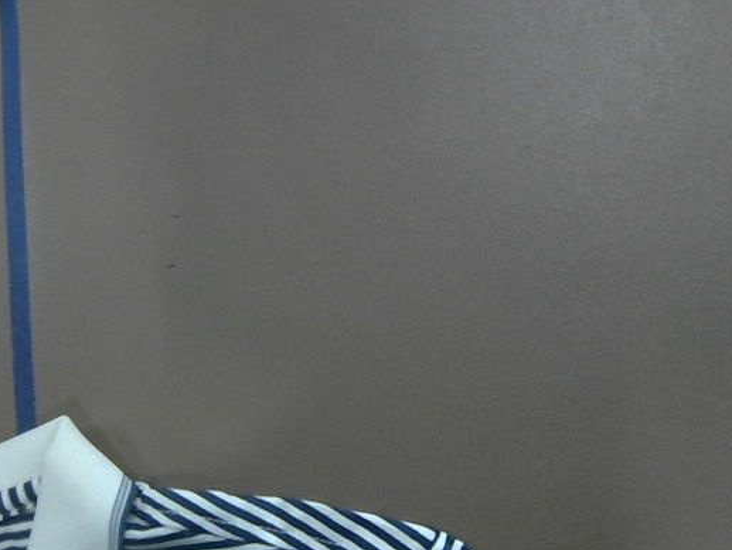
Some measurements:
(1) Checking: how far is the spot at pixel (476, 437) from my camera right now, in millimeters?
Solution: about 232 millimeters
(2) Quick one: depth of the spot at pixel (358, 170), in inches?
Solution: about 10.2 inches
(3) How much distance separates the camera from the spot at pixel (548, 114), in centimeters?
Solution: about 24.5 centimeters
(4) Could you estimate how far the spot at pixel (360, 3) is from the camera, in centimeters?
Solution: about 27.2 centimeters
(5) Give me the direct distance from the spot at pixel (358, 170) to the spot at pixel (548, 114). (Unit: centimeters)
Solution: about 7.5 centimeters
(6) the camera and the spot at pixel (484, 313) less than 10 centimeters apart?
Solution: no
